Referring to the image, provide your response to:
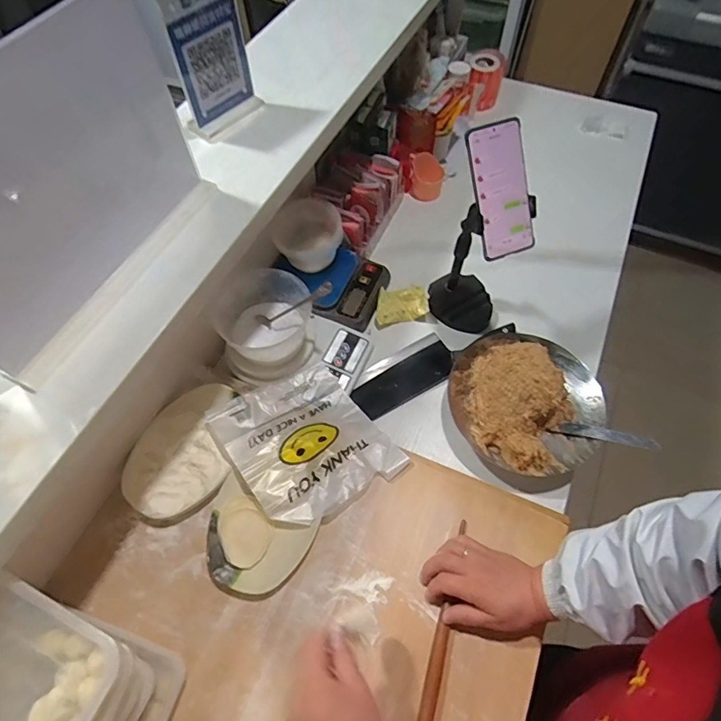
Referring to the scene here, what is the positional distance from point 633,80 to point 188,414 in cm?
178.2

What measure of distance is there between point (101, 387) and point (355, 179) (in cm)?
63.7

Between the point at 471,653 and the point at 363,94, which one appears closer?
the point at 471,653

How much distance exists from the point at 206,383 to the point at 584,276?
770 millimetres

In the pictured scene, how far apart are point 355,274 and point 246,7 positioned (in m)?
1.99

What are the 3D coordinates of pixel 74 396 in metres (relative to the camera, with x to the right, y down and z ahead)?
(-0.265, 0.034, 0.422)

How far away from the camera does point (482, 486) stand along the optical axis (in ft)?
2.07

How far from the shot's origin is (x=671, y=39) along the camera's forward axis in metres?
1.38

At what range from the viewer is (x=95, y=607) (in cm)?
56.5

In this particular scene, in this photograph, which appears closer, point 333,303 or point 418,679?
point 418,679

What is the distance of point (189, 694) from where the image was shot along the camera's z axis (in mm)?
523

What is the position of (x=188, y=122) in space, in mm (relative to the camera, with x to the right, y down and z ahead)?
(-225, -312, 599)

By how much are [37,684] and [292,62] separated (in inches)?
32.10

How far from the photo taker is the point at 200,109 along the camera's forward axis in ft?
1.91

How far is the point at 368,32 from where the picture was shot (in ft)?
2.52

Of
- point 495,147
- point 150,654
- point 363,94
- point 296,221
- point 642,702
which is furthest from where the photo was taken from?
point 296,221

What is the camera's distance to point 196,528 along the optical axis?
2.000 ft

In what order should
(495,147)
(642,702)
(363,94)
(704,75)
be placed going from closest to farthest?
(642,702) → (495,147) → (363,94) → (704,75)

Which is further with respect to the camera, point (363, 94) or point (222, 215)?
point (363, 94)

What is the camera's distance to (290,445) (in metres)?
0.64

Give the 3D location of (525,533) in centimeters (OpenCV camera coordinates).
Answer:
(21.4, 22.4, 59.1)

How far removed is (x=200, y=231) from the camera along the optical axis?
0.52m

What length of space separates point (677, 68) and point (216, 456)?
177.8 cm
